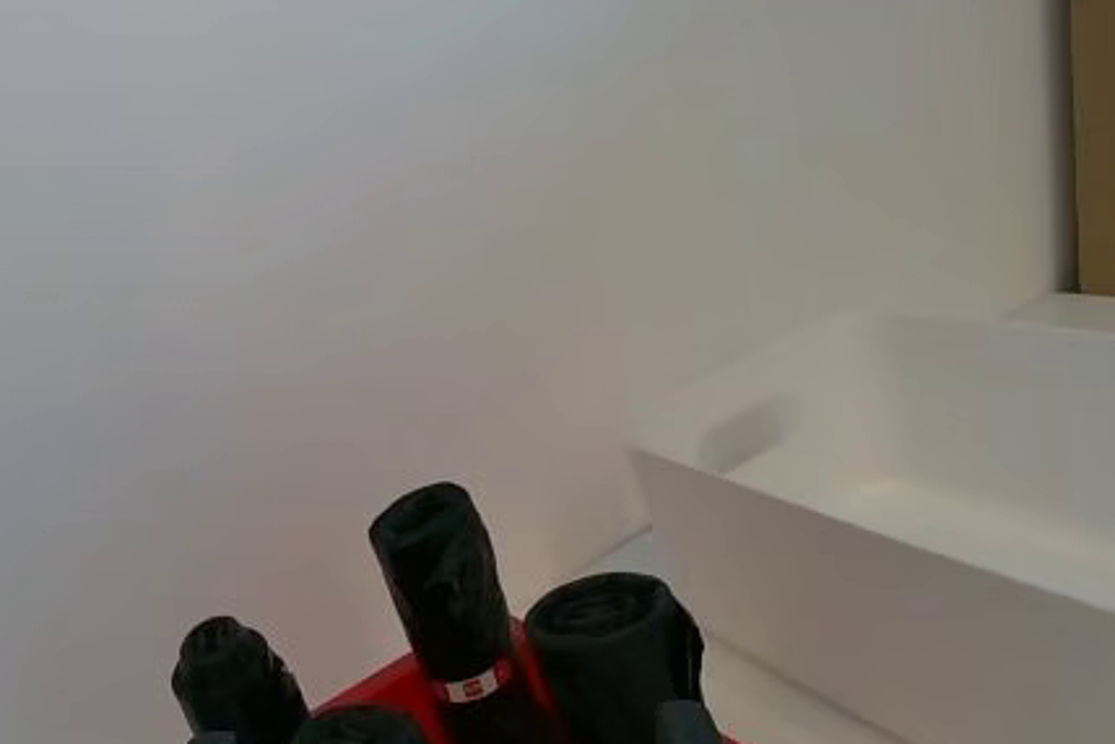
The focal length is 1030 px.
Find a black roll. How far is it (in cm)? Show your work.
Pixel: (430, 539)
Endpoints: (429, 678), (511, 646)
Size in the image = √((511 - 429)² + (678 - 646)²) = 88 px
Real size ≈ 3.6 cm
Distance from the camera = focal length × real size / size in the image = 1030 × 3.6 / 88 = 42.1 cm
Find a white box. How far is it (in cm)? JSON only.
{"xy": [960, 521], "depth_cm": 56.6}
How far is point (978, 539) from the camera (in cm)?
55.0
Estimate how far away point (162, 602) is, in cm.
51.3
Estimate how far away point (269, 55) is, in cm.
49.2
